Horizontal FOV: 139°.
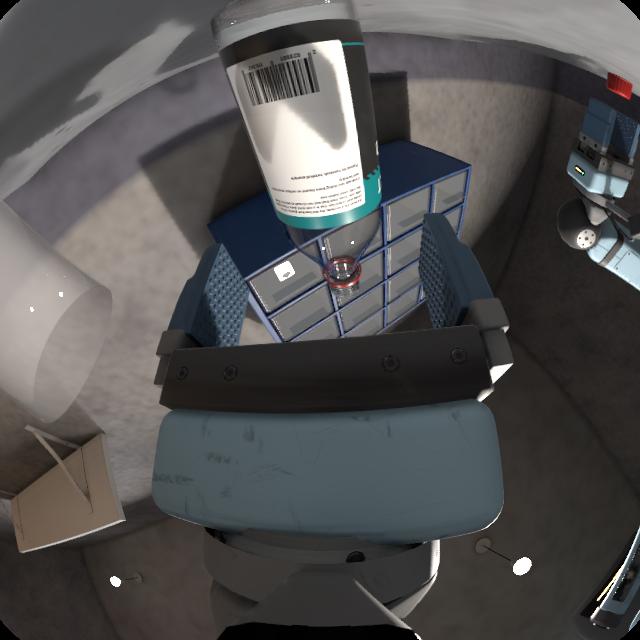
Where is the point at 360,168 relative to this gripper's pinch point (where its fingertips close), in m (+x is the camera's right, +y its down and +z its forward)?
(0.020, -0.051, 0.001)

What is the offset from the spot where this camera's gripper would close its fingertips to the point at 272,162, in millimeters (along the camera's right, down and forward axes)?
(-28, -53, -3)

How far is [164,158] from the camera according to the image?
253 millimetres

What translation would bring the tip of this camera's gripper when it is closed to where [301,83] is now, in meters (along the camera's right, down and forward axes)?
(-0.011, -0.072, -0.044)

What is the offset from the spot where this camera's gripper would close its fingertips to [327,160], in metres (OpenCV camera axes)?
(0.001, -0.049, -0.009)

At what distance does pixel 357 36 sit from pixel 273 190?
10.3cm

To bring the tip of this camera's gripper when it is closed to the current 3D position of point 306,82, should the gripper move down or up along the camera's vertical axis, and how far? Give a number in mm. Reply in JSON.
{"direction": "up", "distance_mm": 72}

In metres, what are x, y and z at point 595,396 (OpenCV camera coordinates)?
(1.795, 0.498, 0.993)

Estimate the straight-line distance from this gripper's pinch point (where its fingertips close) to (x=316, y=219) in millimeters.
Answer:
36

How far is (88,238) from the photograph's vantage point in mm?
253

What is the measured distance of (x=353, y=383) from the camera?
0.203ft

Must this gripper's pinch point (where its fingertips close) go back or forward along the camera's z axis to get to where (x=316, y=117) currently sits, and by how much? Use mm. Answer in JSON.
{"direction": "back", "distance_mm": 29}

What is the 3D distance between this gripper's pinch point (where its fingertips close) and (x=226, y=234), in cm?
24.3

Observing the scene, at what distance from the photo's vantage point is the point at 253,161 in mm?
325

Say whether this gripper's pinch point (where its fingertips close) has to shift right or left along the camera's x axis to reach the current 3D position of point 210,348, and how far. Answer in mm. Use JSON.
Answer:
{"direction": "left", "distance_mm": 36}

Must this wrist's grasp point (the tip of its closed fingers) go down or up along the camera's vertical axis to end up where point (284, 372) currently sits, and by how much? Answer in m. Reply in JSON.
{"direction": "down", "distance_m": 0.046}

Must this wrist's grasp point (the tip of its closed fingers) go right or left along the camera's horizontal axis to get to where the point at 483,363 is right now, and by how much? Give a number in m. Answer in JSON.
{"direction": "right", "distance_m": 0.039}

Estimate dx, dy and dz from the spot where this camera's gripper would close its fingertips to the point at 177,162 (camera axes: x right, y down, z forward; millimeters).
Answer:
(-188, -173, 140)

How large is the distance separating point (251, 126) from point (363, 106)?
5.9cm

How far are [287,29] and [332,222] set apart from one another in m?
0.111
